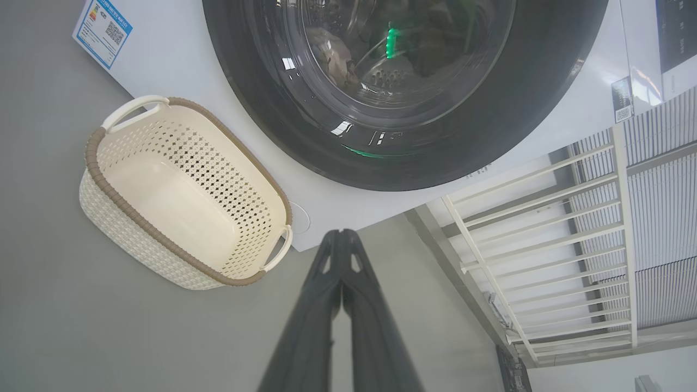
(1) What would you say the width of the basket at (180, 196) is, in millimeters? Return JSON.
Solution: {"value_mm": 280}
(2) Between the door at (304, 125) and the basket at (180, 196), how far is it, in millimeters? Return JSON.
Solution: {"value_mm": 287}
